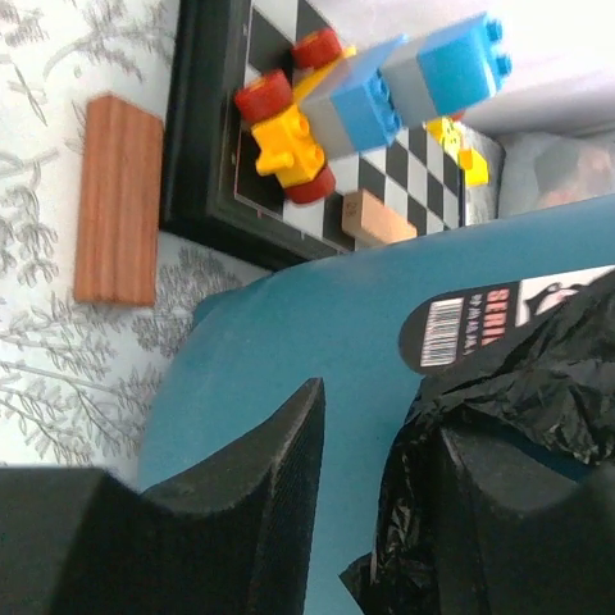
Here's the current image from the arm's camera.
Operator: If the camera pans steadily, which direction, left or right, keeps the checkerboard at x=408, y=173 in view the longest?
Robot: right
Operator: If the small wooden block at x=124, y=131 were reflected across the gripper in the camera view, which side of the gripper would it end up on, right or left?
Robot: right
